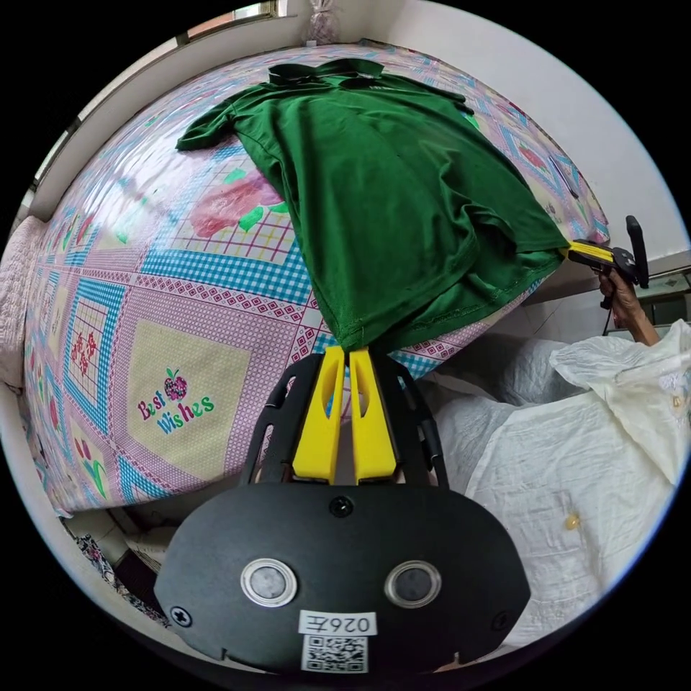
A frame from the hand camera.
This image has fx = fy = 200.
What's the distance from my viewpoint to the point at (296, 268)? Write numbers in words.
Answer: nine inches
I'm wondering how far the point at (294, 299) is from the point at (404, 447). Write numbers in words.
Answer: eight inches
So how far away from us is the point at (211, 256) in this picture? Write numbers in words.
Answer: eight inches
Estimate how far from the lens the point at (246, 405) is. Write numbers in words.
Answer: eight inches
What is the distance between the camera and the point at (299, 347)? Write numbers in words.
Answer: nine inches
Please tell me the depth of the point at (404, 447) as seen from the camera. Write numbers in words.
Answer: three inches
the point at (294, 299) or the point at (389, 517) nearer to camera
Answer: the point at (389, 517)
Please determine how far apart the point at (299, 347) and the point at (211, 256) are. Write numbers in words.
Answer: seven inches
